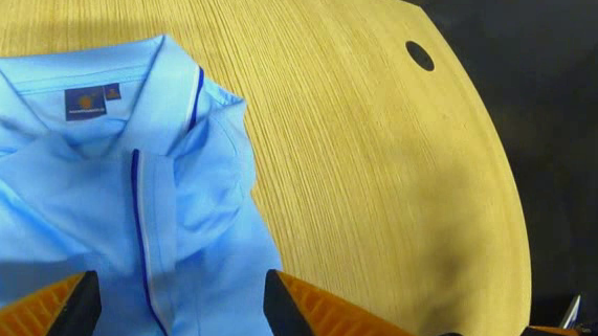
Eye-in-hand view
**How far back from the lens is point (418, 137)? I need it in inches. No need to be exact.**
I'd estimate 14 inches.

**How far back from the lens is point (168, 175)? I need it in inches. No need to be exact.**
I'd estimate 7 inches.

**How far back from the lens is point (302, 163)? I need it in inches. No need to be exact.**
I'd estimate 11 inches.

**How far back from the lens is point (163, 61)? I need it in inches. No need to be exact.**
I'd estimate 9 inches.

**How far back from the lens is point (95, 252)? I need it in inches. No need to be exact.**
I'd estimate 6 inches.

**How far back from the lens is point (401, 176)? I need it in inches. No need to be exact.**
I'd estimate 13 inches.

